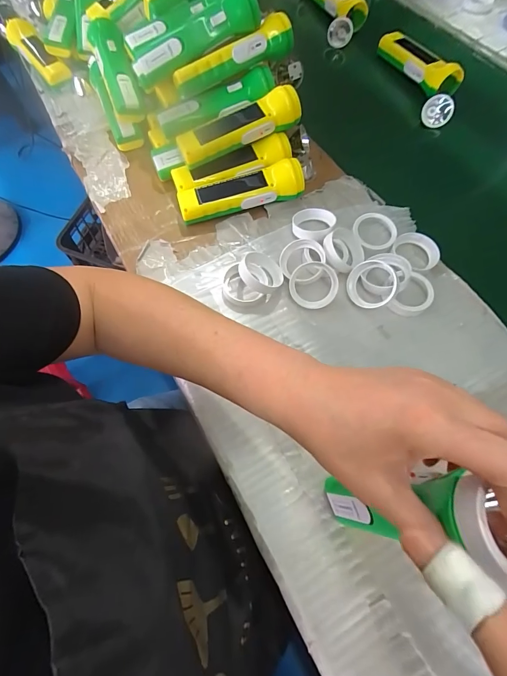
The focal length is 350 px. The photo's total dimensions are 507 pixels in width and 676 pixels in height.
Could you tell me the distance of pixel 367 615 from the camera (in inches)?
12.35

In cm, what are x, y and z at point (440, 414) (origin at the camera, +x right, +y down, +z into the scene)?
(9.2, 3.7, 18.9)

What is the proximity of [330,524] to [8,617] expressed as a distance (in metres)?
0.261

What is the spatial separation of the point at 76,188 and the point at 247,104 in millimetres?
1386

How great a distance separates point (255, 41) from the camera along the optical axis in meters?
0.410

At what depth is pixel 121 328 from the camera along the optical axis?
265 mm

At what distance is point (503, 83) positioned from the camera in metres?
0.637

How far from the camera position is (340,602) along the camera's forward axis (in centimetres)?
31.5

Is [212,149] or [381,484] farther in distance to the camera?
[212,149]

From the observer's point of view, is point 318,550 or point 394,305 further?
point 394,305

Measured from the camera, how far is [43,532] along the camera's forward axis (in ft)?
0.493

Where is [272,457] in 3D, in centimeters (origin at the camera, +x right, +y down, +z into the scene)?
(1.4, 11.1, 35.0)

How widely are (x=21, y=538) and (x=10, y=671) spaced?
0.042 meters

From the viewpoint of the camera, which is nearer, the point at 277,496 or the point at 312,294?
the point at 277,496

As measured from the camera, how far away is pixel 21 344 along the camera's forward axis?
21.6 centimetres

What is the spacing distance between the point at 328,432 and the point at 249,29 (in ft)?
1.621

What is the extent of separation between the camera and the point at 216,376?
251 mm

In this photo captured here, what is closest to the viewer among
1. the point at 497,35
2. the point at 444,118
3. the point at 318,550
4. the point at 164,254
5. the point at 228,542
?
the point at 318,550

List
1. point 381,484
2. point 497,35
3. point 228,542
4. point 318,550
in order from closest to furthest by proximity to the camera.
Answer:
point 381,484 → point 318,550 → point 228,542 → point 497,35

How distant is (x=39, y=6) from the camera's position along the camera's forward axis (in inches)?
22.39

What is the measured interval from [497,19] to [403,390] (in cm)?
88.0

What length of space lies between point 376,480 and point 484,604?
6.3 centimetres

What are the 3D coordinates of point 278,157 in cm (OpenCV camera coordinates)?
(3.0, -24.2, 44.5)
